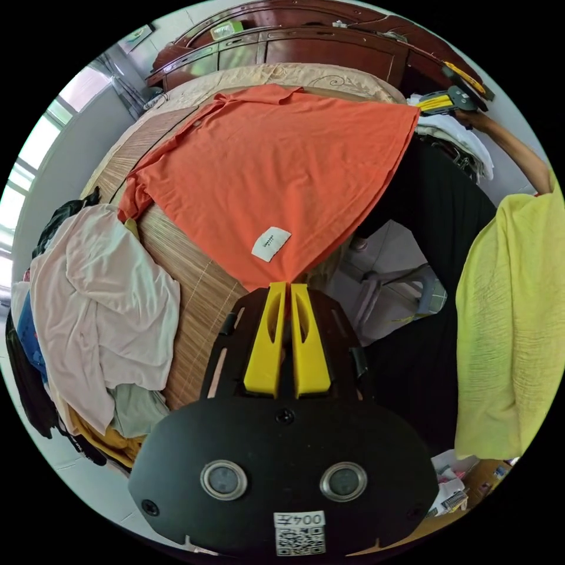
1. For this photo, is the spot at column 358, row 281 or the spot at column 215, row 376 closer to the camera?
The spot at column 215, row 376
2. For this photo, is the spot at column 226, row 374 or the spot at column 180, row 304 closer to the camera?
The spot at column 226, row 374
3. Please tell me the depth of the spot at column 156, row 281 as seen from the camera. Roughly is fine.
27 centimeters
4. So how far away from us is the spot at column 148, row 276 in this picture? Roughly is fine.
27 centimeters
